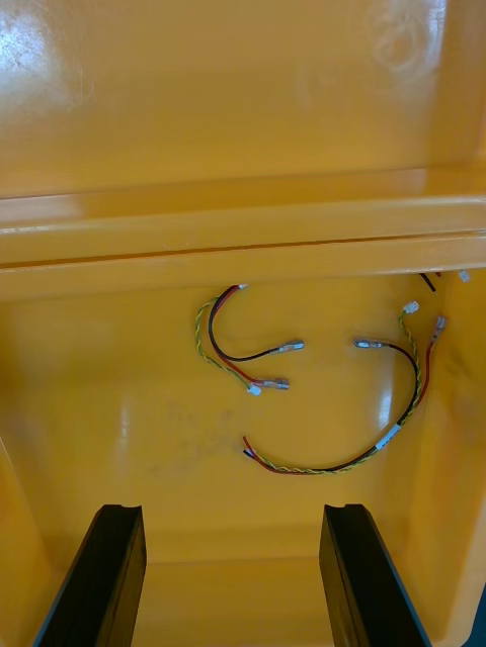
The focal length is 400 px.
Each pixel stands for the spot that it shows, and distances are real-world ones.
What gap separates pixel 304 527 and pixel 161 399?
0.16 m

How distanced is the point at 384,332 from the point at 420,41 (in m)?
0.15

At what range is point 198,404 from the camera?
26.7 centimetres

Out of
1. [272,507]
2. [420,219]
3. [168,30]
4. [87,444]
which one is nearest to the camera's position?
[420,219]

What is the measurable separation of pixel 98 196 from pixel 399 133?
0.15 meters

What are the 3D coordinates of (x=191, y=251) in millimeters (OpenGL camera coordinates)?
(-17, 29, -160)

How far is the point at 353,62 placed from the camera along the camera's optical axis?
18.6 cm

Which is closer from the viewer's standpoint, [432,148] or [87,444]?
[432,148]

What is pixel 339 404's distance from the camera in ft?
0.88

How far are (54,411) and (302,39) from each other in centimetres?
26.1

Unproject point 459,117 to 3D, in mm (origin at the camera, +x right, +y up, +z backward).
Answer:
(112, 103, -197)

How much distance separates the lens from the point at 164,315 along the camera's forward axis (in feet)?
0.79

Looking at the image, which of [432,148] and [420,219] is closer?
[420,219]

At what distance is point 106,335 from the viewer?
0.25m

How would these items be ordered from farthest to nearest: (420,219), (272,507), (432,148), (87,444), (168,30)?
(272,507) → (87,444) → (432,148) → (168,30) → (420,219)

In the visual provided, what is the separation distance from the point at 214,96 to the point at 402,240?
113 millimetres

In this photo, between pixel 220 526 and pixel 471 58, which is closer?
pixel 471 58

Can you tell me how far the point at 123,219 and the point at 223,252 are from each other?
0.134ft

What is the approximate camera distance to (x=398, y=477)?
29.8cm

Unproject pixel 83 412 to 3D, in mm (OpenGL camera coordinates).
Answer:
(-102, -61, -271)

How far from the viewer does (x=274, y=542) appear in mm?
327

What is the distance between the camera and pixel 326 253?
0.526ft

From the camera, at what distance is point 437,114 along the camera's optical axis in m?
0.20
